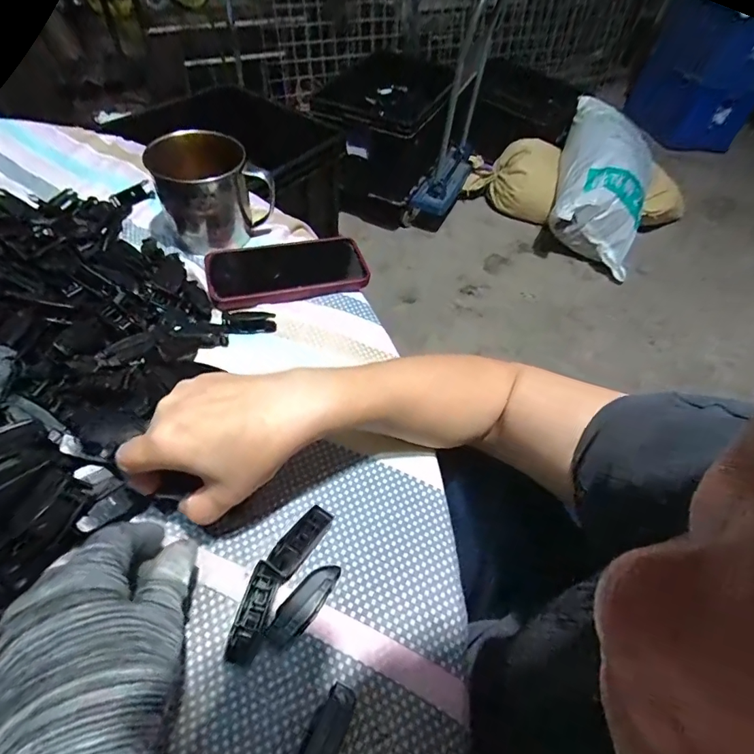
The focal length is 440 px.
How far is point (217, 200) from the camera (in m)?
0.412
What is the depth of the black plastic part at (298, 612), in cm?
27.3
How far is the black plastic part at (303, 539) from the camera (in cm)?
29.9
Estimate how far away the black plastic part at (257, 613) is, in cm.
26.7
